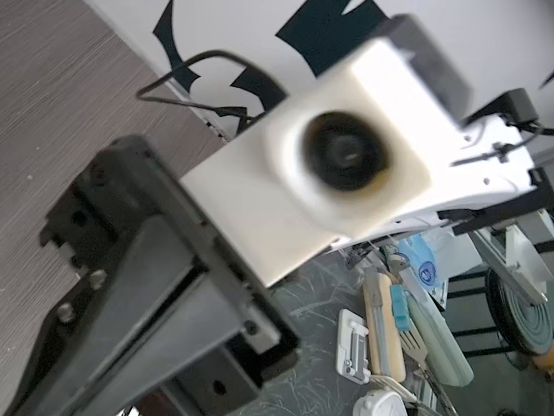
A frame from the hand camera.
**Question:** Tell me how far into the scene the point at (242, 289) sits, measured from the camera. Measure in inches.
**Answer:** ~5.0 inches

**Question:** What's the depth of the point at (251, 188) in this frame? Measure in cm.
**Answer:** ~13.2 centimetres

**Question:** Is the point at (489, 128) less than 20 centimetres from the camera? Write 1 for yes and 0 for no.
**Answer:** 0

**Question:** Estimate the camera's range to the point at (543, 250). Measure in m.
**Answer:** ~0.685 metres

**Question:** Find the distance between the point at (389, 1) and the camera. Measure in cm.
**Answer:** ~56.4 centimetres

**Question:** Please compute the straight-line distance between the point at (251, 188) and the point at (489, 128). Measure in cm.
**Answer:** ~28.0 centimetres

